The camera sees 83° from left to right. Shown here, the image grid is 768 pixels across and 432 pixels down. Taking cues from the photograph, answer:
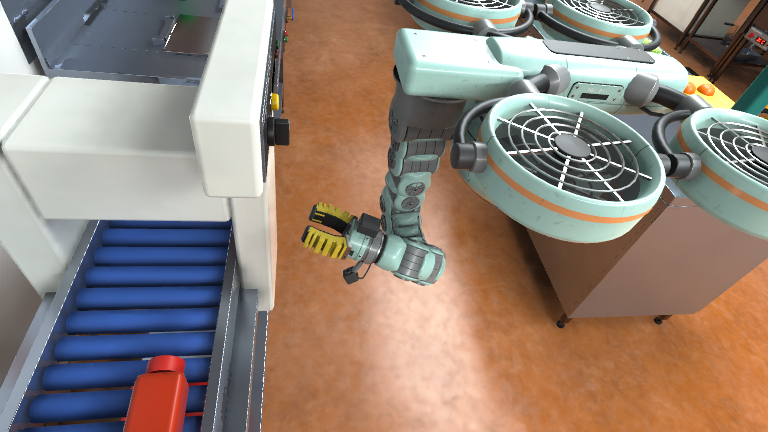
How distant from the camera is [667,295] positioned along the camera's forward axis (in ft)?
5.97

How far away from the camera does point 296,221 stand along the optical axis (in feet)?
7.21

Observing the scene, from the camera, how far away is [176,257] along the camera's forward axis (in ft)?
2.92

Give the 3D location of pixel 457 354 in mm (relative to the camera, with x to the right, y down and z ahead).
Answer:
(311, 585, 1829)

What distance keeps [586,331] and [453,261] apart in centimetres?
68.8

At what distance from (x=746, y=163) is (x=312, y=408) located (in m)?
1.47

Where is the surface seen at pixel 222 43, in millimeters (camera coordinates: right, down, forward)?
(-236, -252, 632)

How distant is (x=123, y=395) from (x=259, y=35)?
60.9cm

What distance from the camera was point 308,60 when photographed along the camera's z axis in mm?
3353

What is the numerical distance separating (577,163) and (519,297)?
64.61 inches

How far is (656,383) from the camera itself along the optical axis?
1883 millimetres

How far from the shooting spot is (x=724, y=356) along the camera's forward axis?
6.689ft

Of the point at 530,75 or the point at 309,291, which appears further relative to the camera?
the point at 309,291

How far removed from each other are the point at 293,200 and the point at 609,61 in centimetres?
178.4

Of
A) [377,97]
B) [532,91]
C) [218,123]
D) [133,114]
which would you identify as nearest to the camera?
[218,123]

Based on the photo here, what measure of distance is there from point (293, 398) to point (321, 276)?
559 millimetres

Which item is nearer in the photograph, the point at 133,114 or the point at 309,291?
the point at 133,114

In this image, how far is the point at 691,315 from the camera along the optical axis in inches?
85.87

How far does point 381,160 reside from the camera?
2.65 m

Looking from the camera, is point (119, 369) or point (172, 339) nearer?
point (119, 369)

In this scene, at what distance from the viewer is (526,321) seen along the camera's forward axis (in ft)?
6.56

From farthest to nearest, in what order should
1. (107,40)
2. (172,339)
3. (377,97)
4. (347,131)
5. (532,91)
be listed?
(377,97), (347,131), (107,40), (172,339), (532,91)

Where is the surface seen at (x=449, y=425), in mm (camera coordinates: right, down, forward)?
(246, 785, 1622)
